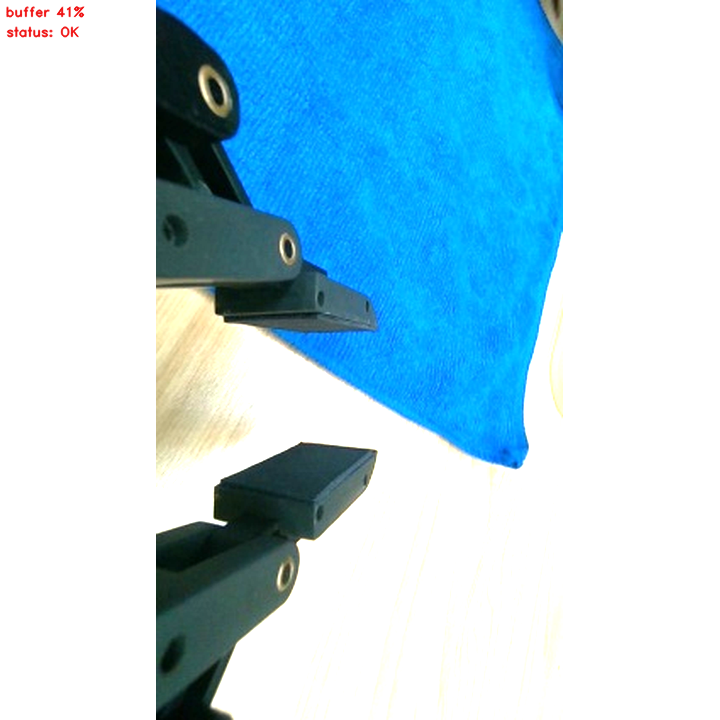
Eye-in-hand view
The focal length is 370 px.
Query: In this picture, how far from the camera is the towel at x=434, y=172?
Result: 0.178 metres.
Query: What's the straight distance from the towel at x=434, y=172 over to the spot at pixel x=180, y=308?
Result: 0.136 metres.
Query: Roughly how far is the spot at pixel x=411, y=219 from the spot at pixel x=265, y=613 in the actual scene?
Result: 0.155 metres.
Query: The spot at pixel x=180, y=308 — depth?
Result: 0.111 metres.
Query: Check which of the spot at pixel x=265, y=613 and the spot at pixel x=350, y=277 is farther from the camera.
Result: The spot at pixel x=350, y=277.
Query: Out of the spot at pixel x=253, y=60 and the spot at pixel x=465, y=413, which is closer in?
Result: The spot at pixel x=253, y=60.
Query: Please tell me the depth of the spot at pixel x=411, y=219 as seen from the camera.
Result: 0.167 metres.
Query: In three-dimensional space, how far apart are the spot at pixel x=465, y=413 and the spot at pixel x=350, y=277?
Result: 0.089 metres.
